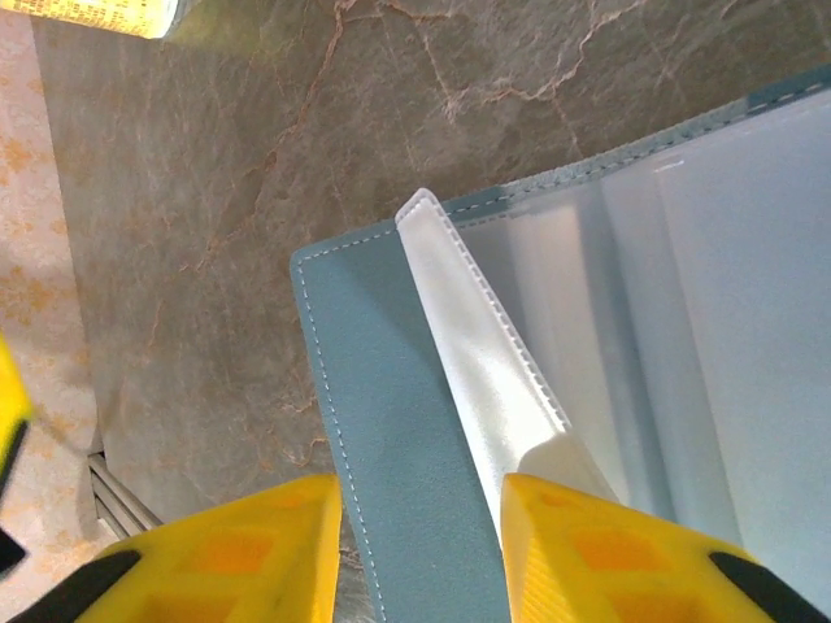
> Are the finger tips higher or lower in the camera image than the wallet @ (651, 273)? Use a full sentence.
In the camera image, the finger tips appear lower than the wallet @ (651, 273).
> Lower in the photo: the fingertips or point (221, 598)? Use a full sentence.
Point (221, 598) is lower in the photo.
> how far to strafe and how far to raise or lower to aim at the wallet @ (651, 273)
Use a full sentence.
Lining the jaws up with the wallet @ (651, 273) requires a translation of 4.1 cm right and 3.8 cm up.
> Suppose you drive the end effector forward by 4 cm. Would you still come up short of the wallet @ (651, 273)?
No
